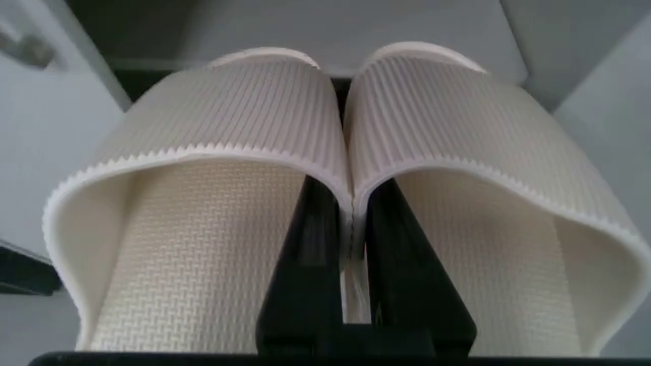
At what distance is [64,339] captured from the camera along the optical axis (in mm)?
638

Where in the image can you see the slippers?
(203, 203)
